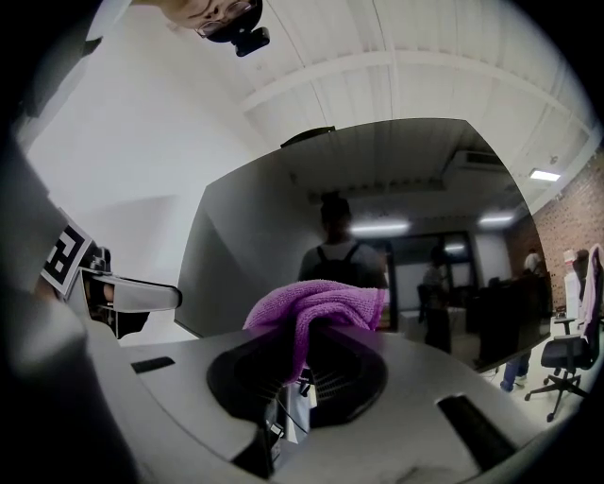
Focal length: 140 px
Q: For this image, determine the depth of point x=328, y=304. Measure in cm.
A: 8.9
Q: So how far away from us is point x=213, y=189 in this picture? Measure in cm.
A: 60.8
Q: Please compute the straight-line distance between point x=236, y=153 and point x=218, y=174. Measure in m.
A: 0.306
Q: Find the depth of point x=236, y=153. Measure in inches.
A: 40.3
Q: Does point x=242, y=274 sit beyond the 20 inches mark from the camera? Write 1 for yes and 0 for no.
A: 0
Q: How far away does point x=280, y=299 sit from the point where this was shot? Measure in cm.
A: 9.6
